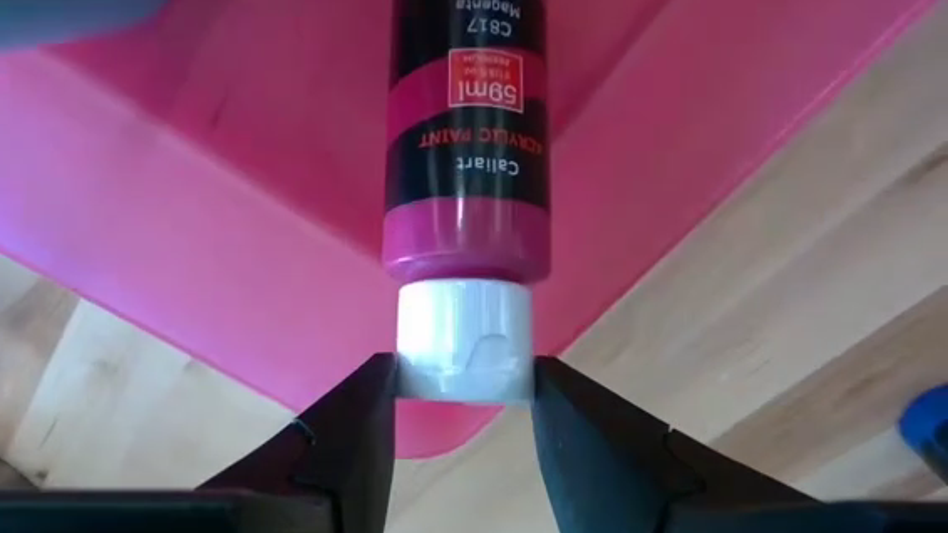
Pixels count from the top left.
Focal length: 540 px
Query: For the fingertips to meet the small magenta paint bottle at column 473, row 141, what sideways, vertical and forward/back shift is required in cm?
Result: right: 0.0 centimeters, up: 4.8 centimeters, forward: 0.4 centimeters
